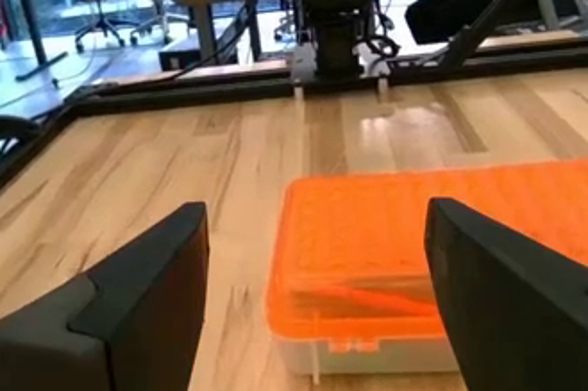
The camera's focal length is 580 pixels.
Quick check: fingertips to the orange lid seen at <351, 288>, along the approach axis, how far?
146 mm

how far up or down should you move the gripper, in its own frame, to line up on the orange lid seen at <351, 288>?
118 mm down

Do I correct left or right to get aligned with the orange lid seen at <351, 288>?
right

